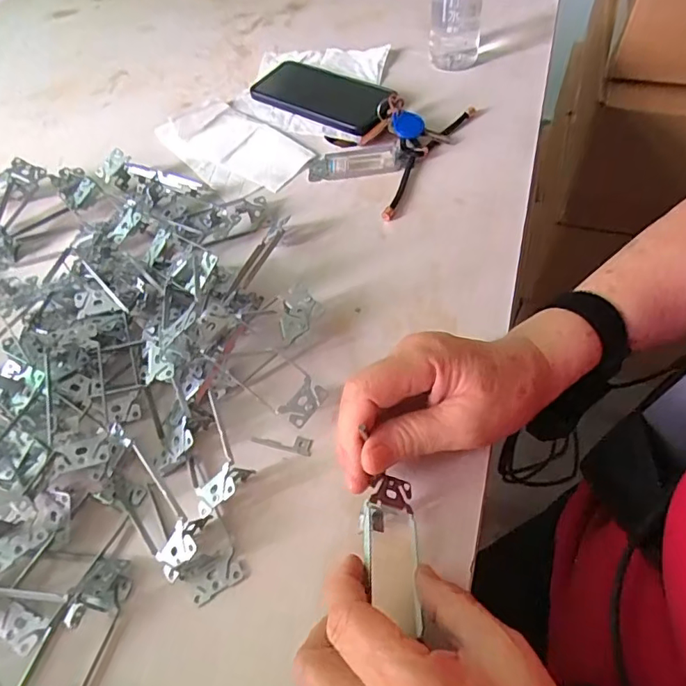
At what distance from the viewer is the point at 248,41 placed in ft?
2.124

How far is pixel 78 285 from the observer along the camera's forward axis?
1.305ft

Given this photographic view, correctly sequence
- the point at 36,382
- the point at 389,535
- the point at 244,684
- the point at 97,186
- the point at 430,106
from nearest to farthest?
the point at 244,684
the point at 389,535
the point at 36,382
the point at 97,186
the point at 430,106

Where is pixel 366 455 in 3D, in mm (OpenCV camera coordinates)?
(13, 61, 270)

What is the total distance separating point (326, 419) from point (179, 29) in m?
0.618

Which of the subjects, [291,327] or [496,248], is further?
[496,248]

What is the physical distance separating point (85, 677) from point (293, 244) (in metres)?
0.343

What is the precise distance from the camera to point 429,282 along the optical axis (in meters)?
0.417

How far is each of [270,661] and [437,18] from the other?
2.102ft

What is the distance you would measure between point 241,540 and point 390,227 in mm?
289

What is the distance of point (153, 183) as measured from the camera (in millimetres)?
456

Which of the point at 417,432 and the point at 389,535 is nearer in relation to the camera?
the point at 417,432

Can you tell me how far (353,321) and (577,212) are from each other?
57.6cm

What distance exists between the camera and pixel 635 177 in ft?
2.380

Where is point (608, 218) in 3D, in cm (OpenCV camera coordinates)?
(42.0, -19.8, 79.1)

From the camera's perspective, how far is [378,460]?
0.271 metres

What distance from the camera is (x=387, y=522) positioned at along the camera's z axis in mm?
313

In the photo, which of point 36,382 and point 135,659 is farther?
point 36,382

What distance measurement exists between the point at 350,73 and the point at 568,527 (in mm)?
536

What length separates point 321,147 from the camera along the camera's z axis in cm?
52.5

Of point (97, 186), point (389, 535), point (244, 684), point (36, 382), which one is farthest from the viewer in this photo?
point (97, 186)

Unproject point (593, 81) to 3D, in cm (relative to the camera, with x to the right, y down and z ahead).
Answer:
(44.5, -46.4, 88.7)

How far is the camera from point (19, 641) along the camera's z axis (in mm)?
284
